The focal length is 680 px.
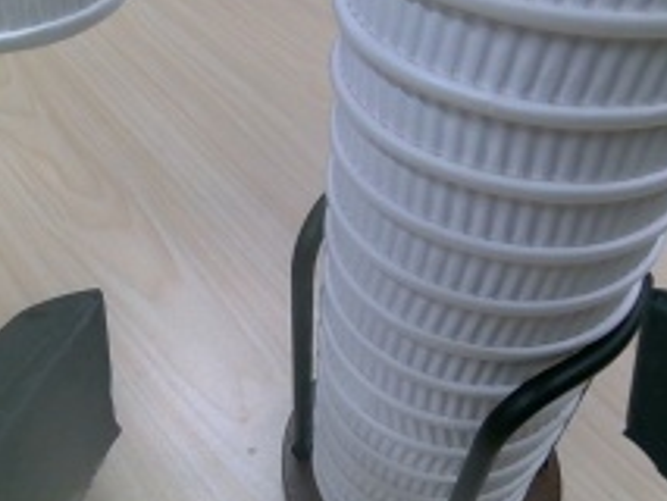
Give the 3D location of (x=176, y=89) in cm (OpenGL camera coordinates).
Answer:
(-10.3, 10.5, -44.9)

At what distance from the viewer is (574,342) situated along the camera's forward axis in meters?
0.15

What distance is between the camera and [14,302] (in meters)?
0.32

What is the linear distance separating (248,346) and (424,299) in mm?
177

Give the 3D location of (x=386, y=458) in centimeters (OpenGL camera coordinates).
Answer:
(1.5, -6.0, -19.2)

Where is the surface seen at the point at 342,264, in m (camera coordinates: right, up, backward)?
(0.002, -0.004, -0.163)

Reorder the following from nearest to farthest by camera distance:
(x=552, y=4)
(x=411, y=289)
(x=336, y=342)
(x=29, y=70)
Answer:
(x=552, y=4) < (x=411, y=289) < (x=336, y=342) < (x=29, y=70)

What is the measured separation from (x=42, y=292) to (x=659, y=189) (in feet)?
0.95

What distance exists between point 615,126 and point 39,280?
0.30 metres

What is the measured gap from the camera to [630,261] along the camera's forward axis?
0.454ft

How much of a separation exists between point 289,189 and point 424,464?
22.6 centimetres

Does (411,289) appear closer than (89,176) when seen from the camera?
Yes

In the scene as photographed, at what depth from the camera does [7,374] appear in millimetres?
73

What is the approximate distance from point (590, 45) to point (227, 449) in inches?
8.65

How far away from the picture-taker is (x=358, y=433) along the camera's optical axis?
195 millimetres

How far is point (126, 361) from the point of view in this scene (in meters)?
0.30

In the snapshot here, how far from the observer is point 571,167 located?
114 millimetres

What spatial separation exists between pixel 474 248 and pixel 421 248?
1.2 centimetres

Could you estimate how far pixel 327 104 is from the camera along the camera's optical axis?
1.455ft

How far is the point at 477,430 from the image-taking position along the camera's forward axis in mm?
170

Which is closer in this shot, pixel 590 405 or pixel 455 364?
pixel 455 364

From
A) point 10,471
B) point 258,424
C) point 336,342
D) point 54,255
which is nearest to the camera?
point 10,471

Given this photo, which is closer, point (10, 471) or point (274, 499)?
point (10, 471)
